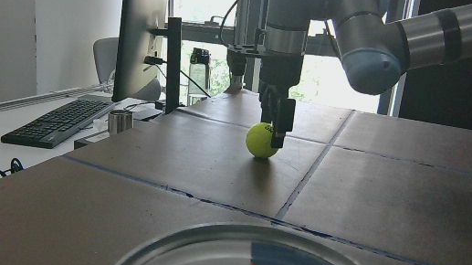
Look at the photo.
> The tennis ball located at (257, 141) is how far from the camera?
31.5 in
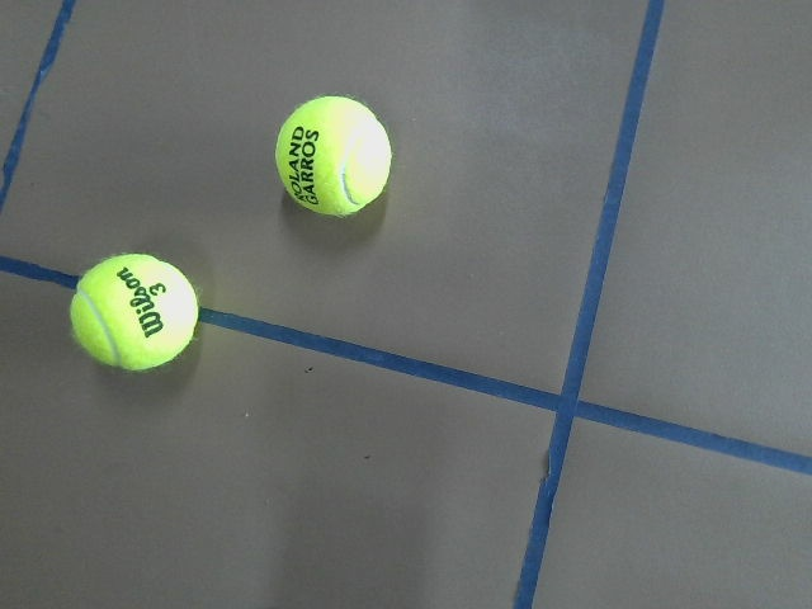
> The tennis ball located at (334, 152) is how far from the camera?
12.5 in
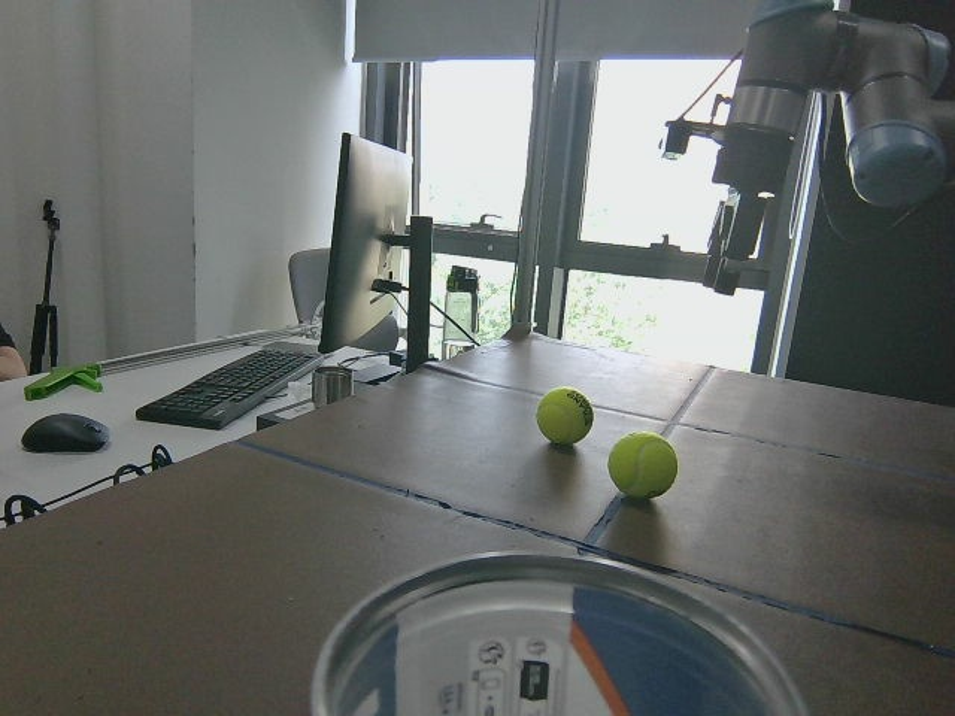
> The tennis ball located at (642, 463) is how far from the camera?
26.5 in
